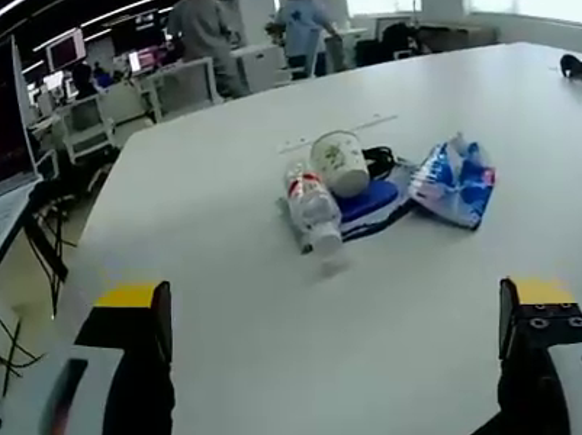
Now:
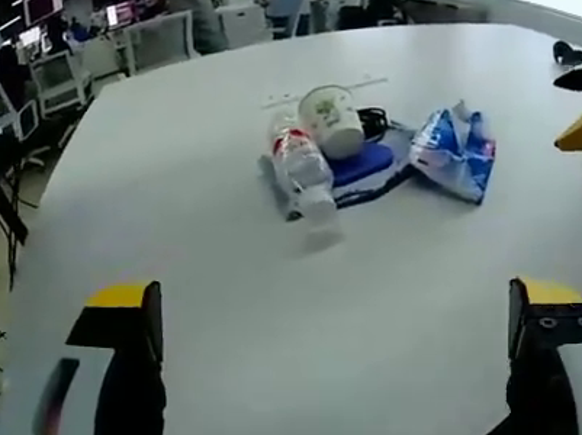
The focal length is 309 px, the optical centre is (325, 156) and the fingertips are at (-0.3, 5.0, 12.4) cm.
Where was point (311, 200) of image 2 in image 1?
[320, 235]
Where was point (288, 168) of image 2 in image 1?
[301, 208]
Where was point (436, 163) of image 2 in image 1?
[433, 195]
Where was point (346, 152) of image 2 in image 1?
[353, 191]
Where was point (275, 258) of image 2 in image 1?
[287, 291]
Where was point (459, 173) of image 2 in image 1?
[453, 203]
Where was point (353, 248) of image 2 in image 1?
[359, 278]
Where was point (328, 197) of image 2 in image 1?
[335, 232]
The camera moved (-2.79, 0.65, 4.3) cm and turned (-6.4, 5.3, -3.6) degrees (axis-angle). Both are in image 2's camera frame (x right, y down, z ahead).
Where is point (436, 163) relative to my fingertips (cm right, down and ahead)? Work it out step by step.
Same point in image 1: (433, 195)
Lens distortion: small
Corrected for the turn = (433, 195) rotated by (6.4, -5.3, 3.6) degrees = (400, 165)
Disparity in x = 400 - 436 = -36 px
Pixels from centre = 400 - 325 = 75 px
Depth = (focal length * move right - pixels from centre * move ahead) / disparity = (309 * (-2.79) - 75 * 4.3) / (-36) = (-862.11 - 322.5) / (-36) = -1184.61 / (-36) = 32.9 cm
Right of the camera ≈ 12.3 cm
Down from the camera ≈ 0.7 cm
Offset = (right, down, depth) - fingertips = (12.3, 0.7, 32.9) - (-0.3, 5.0, 12.4) = (12.6, -4.3, 20.5) cm
Between the fingers? no
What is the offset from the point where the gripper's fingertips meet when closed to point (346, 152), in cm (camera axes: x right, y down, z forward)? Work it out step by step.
Same point in image 1: (353, 191)
Lens distortion: small
Corrected for the turn = (353, 191) rotated by (6.4, -5.3, 3.6) degrees = (323, 157)
Disparity in x = 323 - 346 = -23 px
Pixels from centre = 323 - 325 = -2 px
Depth = (focal length * move right - pixels from centre * move ahead) / disparity = (309 * (-2.79) - (-2) * 4.3) / (-23) = (-862.11 - (-8.6)) / (-23) = -853.51 / (-23) = 37.1 cm
Right of the camera = (x - centre x) * depth / focal length = (346 - 325) * 37.1 / 309 = 2.5 cm
Down from the camera = (y - centre y) * depth / focal length = (152 - 156) * 37.1 / 309 = -0.5 cm
Offset = (right, down, depth) - fingertips = (2.5, -0.5, 37.1) - (-0.3, 5.0, 12.4) = (2.8, -5.5, 24.7) cm
Between the fingers? no
